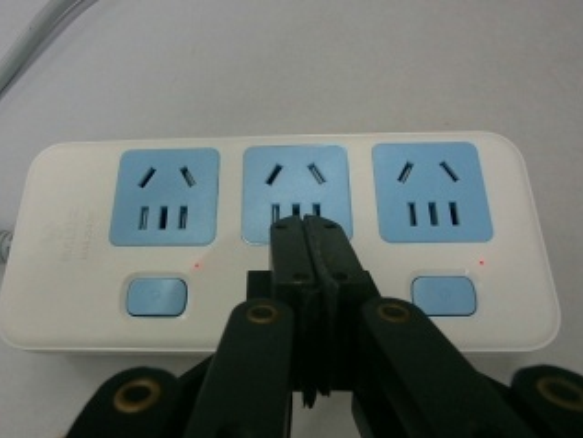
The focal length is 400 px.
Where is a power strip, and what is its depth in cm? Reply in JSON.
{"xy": [63, 229], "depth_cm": 12.9}
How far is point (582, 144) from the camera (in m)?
0.158
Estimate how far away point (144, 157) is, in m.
0.136
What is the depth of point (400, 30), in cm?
18.5
